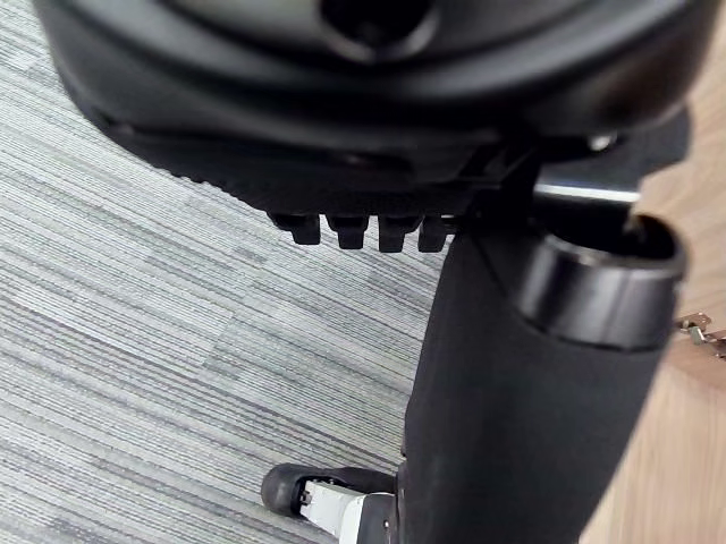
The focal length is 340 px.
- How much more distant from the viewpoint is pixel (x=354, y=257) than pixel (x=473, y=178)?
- Approximately 53.3 centimetres
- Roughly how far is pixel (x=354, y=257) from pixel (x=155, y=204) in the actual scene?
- Approximately 32.3 centimetres
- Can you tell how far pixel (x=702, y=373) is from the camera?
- Approximately 54.8 centimetres
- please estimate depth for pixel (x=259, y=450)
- Approximately 47.1 centimetres
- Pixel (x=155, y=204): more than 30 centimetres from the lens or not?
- Yes
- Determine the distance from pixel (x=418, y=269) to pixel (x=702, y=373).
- Approximately 49.3 centimetres
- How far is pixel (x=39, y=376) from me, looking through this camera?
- Approximately 43.5 centimetres
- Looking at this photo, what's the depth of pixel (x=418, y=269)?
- Approximately 61.6 centimetres
